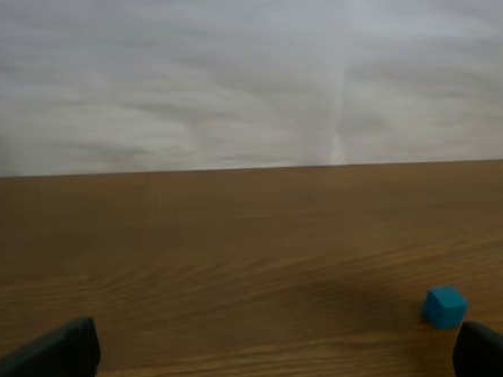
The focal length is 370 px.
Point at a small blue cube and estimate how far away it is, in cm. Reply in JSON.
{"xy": [444, 307], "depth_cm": 33.4}
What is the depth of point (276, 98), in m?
0.610
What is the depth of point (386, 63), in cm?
61.7
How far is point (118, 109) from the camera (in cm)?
56.8
